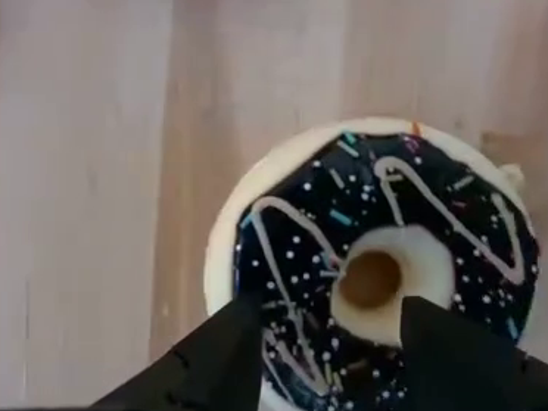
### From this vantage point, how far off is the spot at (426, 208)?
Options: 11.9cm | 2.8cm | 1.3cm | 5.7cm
11.9cm

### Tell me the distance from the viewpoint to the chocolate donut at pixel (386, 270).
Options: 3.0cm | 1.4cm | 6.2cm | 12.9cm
12.9cm

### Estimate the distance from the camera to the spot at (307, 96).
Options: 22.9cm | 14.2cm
14.2cm

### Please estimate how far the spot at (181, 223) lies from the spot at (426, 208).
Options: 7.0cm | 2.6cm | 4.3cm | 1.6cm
7.0cm

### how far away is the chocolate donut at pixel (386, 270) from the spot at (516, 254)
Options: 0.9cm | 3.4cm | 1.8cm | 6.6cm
3.4cm

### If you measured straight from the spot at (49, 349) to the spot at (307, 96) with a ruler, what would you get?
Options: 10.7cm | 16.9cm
10.7cm

